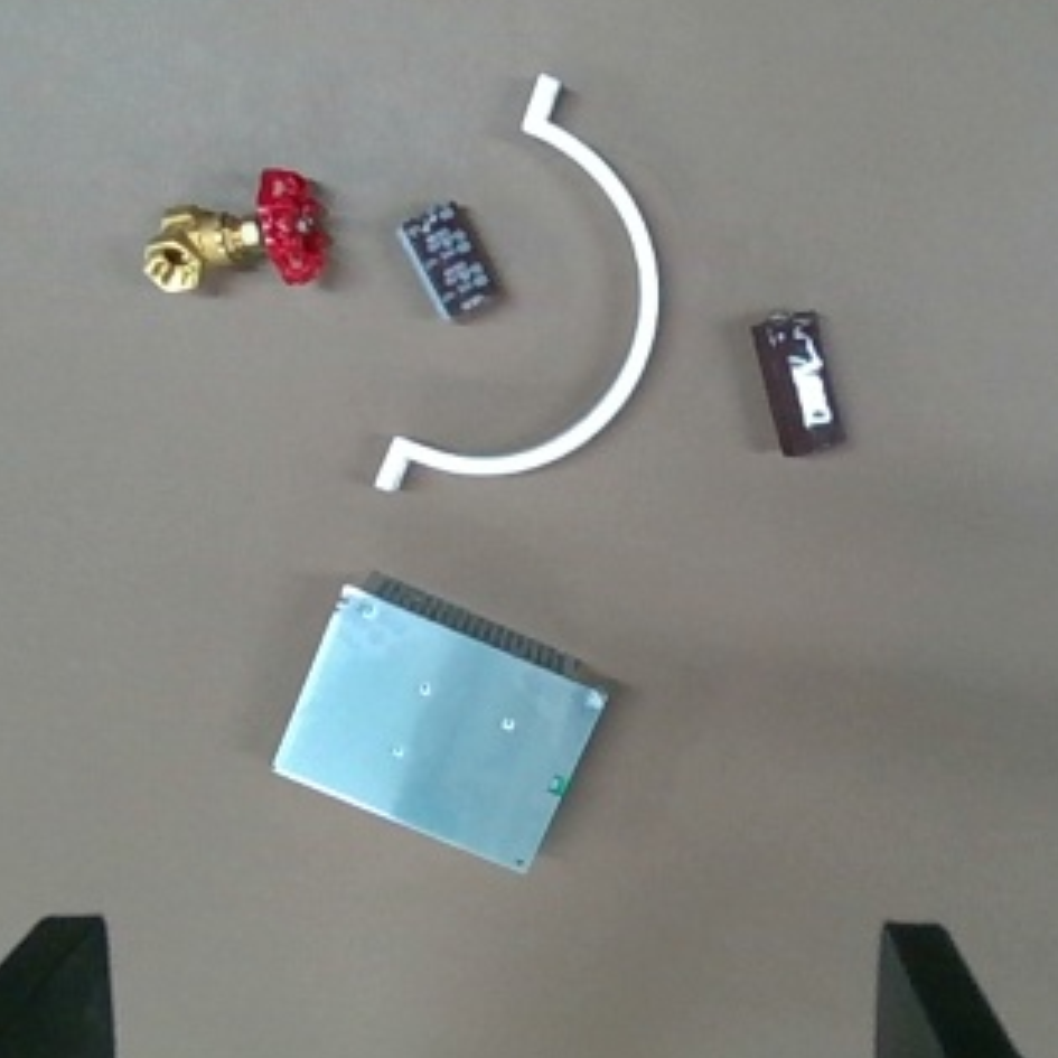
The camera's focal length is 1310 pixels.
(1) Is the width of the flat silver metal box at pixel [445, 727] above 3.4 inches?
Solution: Yep
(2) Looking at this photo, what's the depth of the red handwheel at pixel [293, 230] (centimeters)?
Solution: Looks like 55.7 centimeters.
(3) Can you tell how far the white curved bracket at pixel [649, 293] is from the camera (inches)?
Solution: The camera is 22.9 inches from the white curved bracket at pixel [649, 293].
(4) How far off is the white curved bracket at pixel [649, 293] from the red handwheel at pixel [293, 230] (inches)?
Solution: The distance is about 6.2 inches.
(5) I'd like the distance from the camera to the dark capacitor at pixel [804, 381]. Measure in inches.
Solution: Somewhere near 22.9 inches.
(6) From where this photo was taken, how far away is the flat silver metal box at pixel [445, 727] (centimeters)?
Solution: Close to 60.1 centimeters.
